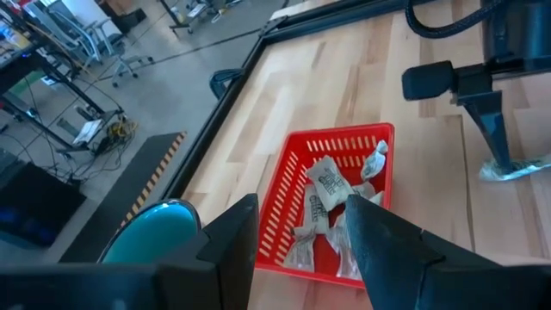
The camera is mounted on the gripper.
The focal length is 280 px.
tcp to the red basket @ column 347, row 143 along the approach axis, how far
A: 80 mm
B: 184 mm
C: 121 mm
B: 184 mm
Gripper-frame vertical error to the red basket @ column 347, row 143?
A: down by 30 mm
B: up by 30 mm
A: down by 30 mm
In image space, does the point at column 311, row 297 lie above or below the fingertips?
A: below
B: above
A: below
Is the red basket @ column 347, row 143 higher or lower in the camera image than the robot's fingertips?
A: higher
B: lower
A: higher
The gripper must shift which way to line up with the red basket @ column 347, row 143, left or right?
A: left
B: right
B: right
